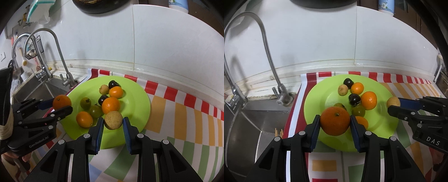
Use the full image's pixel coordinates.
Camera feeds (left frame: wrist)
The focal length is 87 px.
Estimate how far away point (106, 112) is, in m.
0.17
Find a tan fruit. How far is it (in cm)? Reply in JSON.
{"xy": [113, 120], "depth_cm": 11.1}
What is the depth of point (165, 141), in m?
0.06
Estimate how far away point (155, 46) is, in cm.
18.0
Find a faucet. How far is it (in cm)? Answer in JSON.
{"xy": [59, 46], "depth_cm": 20.7}
